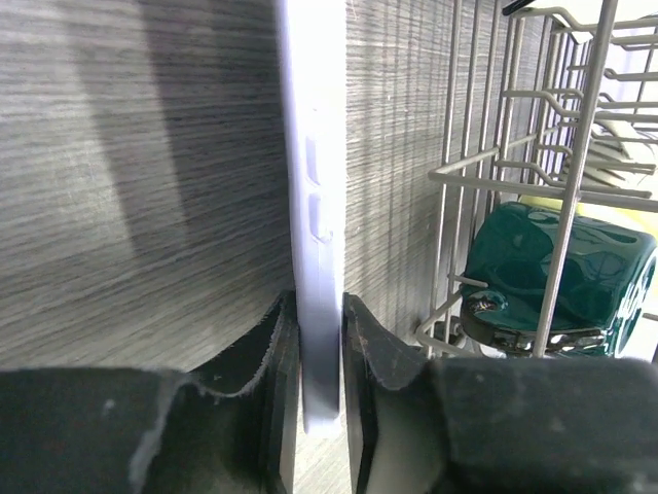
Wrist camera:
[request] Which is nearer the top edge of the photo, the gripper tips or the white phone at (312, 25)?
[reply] the white phone at (312, 25)
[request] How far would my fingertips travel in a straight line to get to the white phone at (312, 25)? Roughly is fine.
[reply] roughly 4 inches
